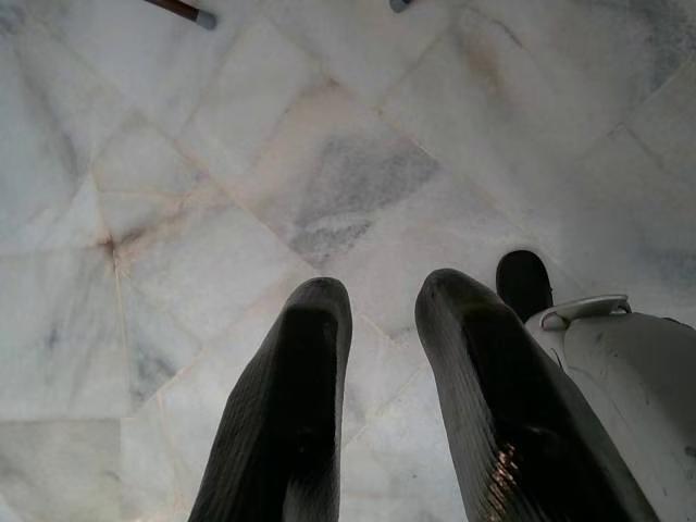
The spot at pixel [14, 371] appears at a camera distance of 0.88 m.
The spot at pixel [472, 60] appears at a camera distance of 0.66 m.
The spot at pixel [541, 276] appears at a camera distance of 0.62 m.
